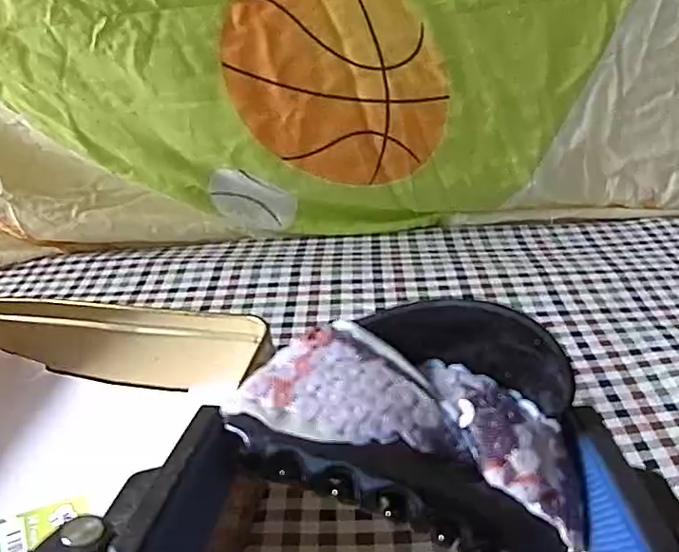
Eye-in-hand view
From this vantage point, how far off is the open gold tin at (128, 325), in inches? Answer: From the lens, the open gold tin at (128, 325) is about 10.5 inches away.
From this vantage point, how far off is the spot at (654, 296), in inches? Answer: From the lens, the spot at (654, 296) is about 13.3 inches away.
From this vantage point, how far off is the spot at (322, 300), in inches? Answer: From the lens, the spot at (322, 300) is about 14.3 inches away.
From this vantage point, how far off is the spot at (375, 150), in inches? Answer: From the lens, the spot at (375, 150) is about 15.6 inches away.
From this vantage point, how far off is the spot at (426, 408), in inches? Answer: From the lens, the spot at (426, 408) is about 3.9 inches away.
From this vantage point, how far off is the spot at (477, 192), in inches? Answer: From the lens, the spot at (477, 192) is about 16.6 inches away.
